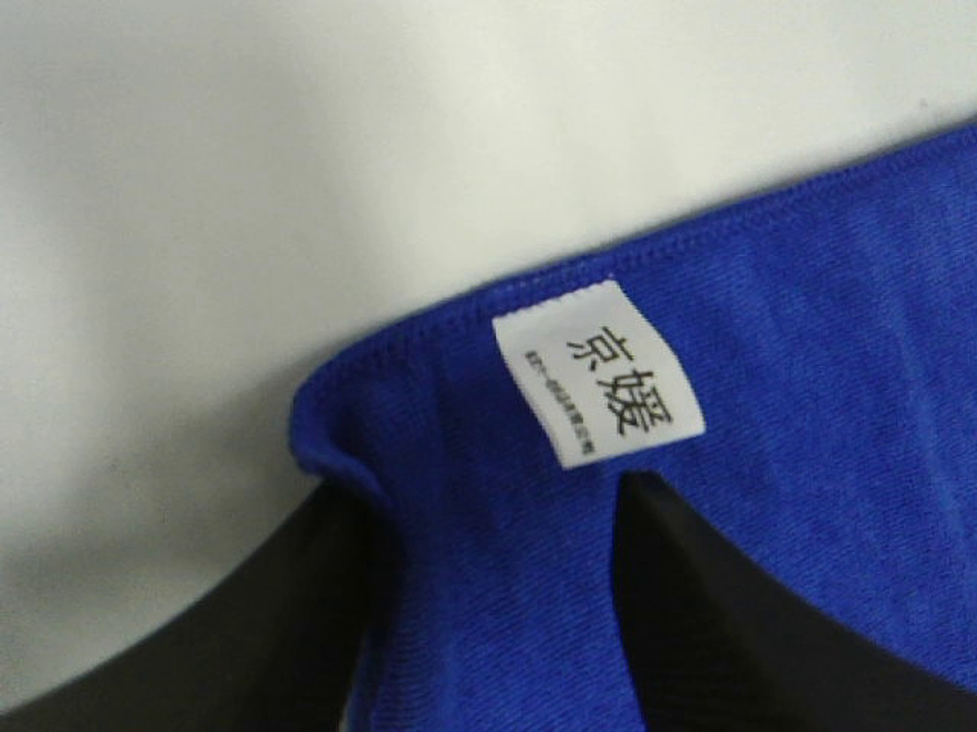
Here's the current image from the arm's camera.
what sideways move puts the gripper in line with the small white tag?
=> Right 2.0 cm
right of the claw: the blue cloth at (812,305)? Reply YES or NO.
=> YES
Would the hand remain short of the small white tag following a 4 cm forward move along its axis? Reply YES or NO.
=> NO
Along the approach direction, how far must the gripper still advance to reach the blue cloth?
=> Around 4.3 cm
